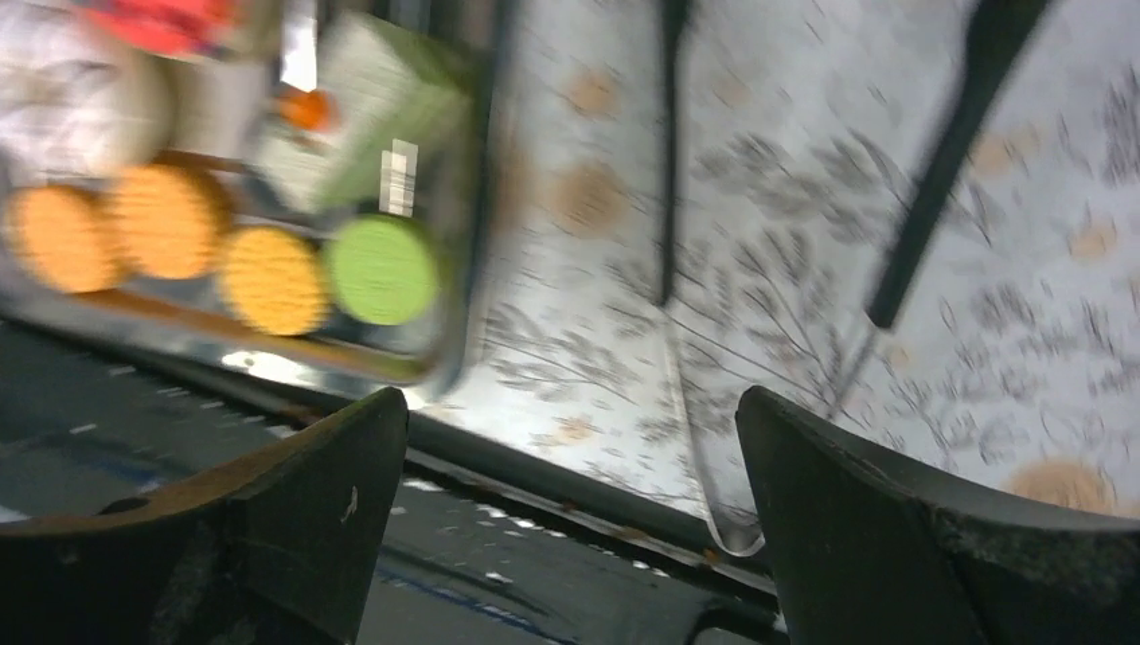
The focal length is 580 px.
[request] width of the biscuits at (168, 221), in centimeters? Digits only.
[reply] 5
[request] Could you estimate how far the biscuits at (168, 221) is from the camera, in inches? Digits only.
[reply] 9
